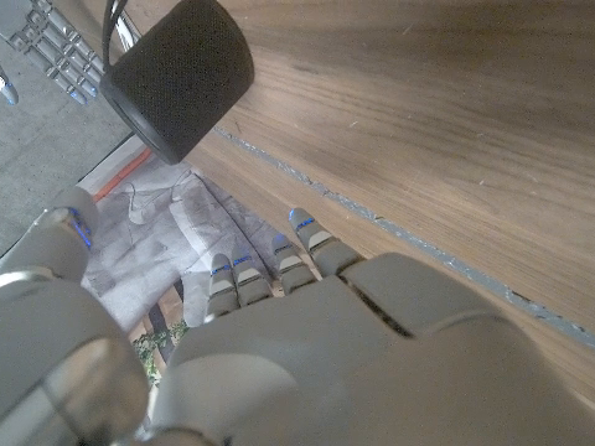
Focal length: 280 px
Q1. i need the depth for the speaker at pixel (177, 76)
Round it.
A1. 8 in

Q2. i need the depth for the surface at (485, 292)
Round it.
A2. 10 in

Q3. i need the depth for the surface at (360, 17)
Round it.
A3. 6 in

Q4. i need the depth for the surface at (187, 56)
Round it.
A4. 8 in

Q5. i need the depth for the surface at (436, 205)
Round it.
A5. 8 in

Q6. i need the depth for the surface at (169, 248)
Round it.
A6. 25 in

